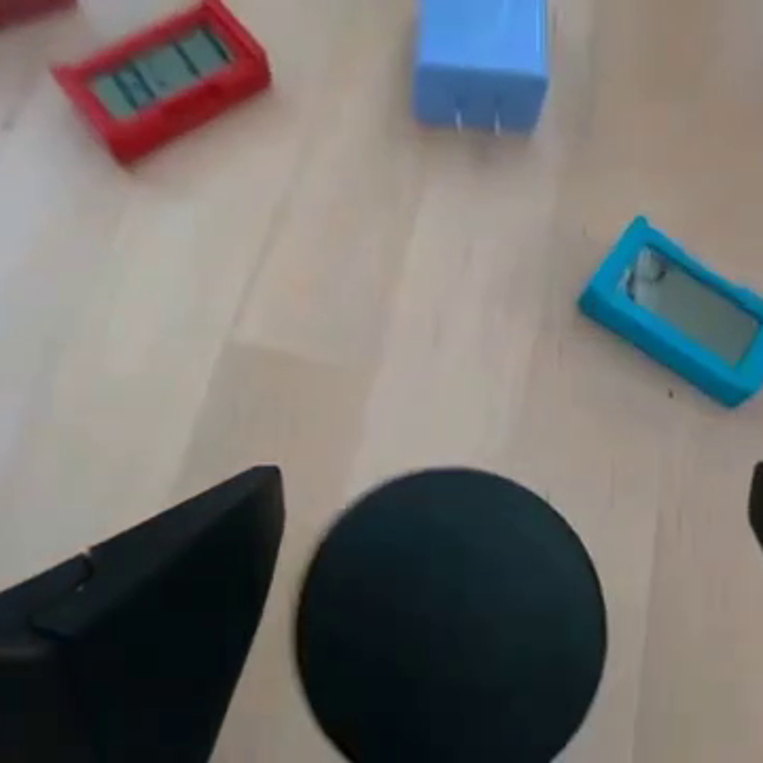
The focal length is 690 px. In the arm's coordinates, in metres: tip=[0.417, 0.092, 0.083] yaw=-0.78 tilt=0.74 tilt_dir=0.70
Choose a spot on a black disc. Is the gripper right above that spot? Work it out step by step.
Black disc: at (452, 605)
Where the gripper would land: (527, 497)
Offset right in the image ≈ -0.011 m
Offset up in the image ≈ -0.017 m
Image right, in the arm's axes = (cos(yaw), sin(yaw)) = (cos(-0.78), sin(-0.78)) = (0.711, -0.703)
Image up, in the arm's axes = (-sin(yaw), cos(yaw)) = (0.703, 0.711)
Move = offset right * image right + offset up * image up = -0.011 * (0.711, -0.703) + (-0.017) * (0.703, 0.711) = (-0.020, -0.004) m
Goal = tip + move = (0.417, 0.092) + (-0.020, -0.004) = (0.397, 0.088) m
Distance to move = sqrt((-0.020)^2 + (-0.004)^2) = 0.02040 m
Lined up (within 0.02 m)? 0.02040 >= 0.02, so no
